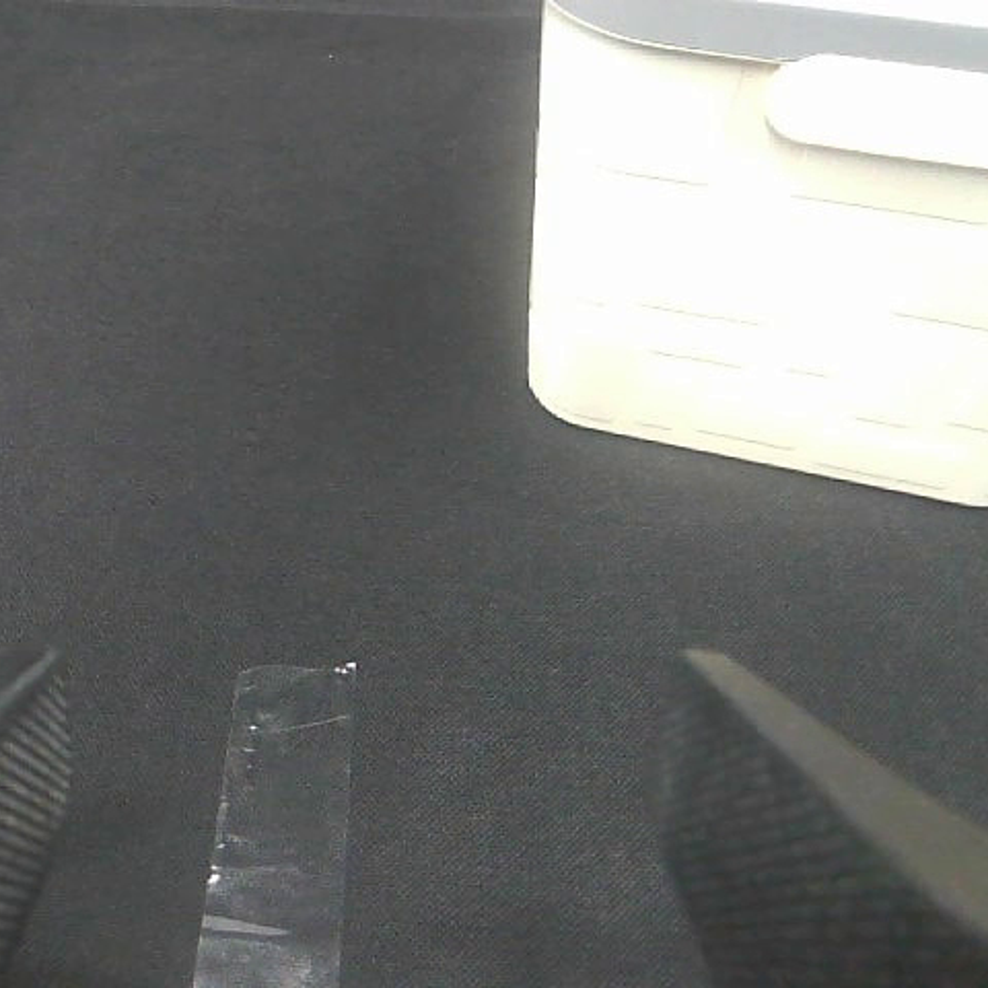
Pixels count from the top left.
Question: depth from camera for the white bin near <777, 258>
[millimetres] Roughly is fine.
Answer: 357 mm

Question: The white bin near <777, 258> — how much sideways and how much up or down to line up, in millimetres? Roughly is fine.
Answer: right by 148 mm; up by 9 mm

